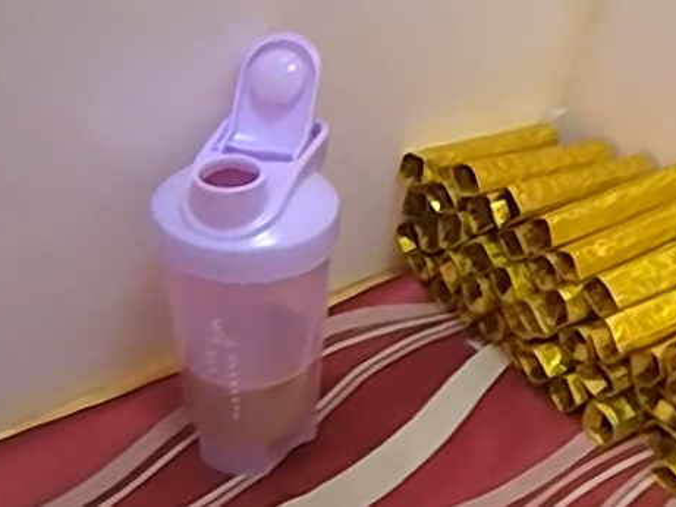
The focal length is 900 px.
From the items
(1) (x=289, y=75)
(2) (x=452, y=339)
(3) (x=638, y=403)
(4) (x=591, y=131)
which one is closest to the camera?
(1) (x=289, y=75)

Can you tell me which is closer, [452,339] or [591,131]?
[452,339]

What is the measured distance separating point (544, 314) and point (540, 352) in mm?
22

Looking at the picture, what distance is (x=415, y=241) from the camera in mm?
594

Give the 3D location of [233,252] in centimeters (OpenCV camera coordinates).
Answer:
(-4.5, 0.0, 38.9)

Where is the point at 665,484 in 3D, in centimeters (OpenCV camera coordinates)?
(17.1, 12.1, 47.5)

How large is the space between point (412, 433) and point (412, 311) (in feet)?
0.332

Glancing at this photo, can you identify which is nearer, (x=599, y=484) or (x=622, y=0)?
(x=599, y=484)

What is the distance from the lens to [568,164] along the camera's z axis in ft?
1.893

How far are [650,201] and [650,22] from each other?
140 mm

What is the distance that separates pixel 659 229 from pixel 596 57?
0.511ft

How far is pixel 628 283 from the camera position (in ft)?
1.571

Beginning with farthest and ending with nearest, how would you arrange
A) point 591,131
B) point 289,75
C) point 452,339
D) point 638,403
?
point 591,131, point 452,339, point 638,403, point 289,75

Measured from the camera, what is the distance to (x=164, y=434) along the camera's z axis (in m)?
0.487

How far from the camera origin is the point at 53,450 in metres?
0.470

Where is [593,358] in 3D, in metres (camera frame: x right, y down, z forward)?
(0.141, 0.058, 0.500)

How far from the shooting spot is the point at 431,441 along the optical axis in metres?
0.495

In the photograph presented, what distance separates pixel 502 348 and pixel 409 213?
0.106 m

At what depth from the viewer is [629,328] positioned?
1.569 ft

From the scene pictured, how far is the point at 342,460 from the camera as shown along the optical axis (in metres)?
0.480

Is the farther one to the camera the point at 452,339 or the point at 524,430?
the point at 452,339

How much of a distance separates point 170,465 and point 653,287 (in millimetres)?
271

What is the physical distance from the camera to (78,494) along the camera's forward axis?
451mm
